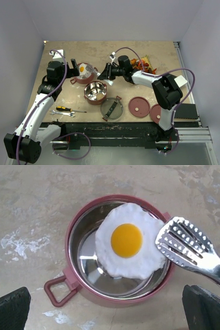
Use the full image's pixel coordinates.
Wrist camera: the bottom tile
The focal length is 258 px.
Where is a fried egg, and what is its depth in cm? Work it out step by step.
Pixel: (127, 242)
Opposite edges: (130, 203), (130, 277)
Apparent size = 277 - 203 = 74 px
Real size ≈ 8.5 cm
Depth = focal length × real size / apparent size = 258 × 8.5 / 74 = 29.6 cm
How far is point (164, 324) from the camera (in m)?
0.369
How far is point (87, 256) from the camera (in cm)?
37.2
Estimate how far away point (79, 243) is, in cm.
35.5
